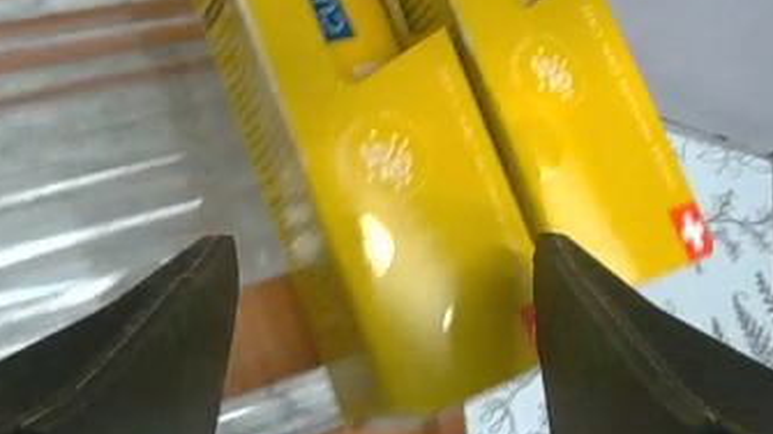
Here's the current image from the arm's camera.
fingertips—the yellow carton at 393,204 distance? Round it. About 1 centimetre.
